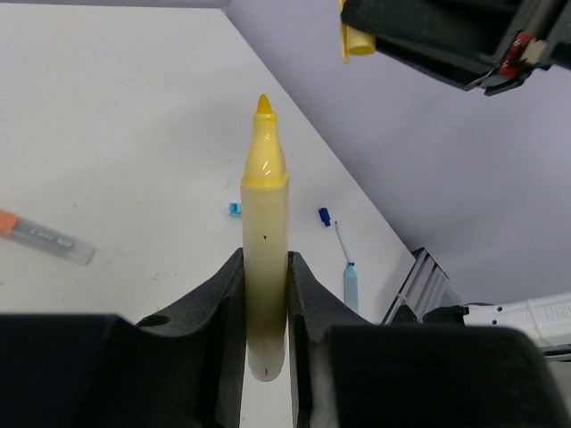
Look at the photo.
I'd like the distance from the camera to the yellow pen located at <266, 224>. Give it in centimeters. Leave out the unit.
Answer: 10.9
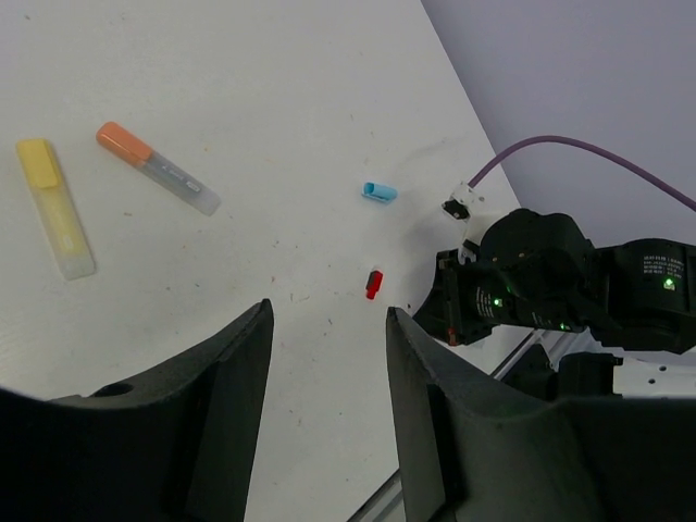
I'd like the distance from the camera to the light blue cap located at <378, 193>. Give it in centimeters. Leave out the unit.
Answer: 53.5
